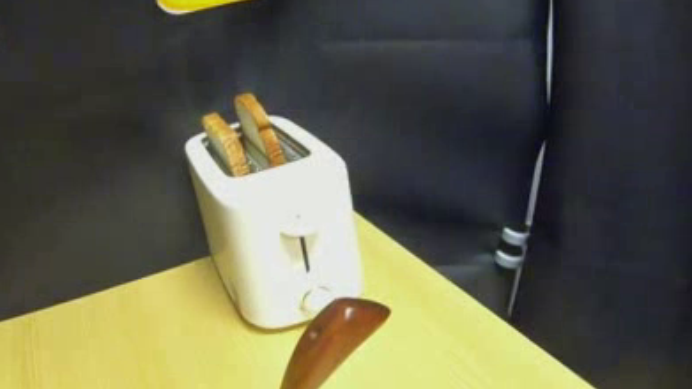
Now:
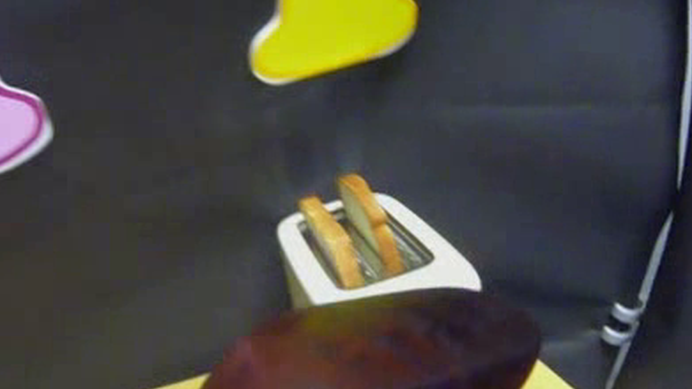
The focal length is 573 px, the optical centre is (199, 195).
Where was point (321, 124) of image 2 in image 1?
[221, 56]
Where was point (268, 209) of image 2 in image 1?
[177, 128]
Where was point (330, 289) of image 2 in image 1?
[222, 178]
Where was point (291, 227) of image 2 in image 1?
[195, 141]
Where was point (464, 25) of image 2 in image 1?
out of view
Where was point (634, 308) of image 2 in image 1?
[522, 232]
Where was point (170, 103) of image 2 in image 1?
[92, 29]
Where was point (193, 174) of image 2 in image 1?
[111, 90]
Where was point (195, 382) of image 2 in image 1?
[117, 289]
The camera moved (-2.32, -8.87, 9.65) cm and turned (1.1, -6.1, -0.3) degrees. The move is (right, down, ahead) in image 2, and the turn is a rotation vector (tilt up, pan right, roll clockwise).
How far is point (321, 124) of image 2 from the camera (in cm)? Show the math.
Same point in image 1: (221, 56)
Lens distortion: too large to triangulate
Depth: about 48.3 cm
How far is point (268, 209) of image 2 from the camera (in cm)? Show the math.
Same point in image 1: (177, 128)
Lens distortion: too large to triangulate
Depth: about 51.4 cm
